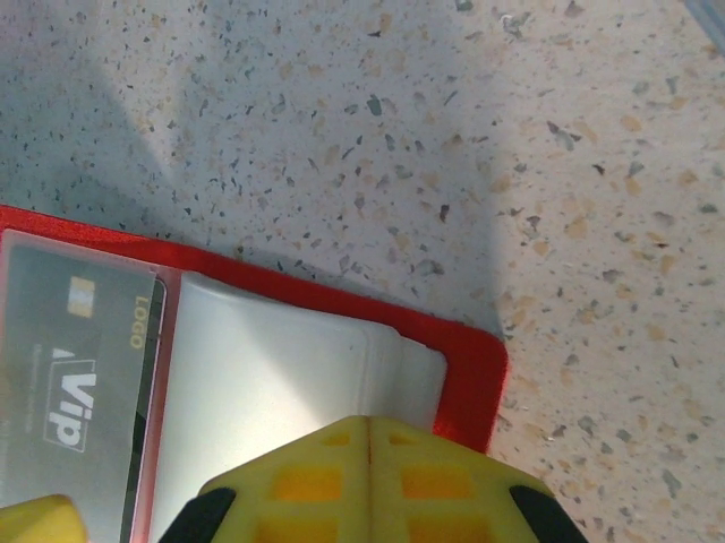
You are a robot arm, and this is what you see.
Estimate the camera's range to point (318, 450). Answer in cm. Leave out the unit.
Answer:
7.5
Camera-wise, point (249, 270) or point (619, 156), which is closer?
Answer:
point (619, 156)
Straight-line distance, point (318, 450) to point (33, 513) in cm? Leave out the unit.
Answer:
6.1
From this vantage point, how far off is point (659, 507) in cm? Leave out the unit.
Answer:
7.6
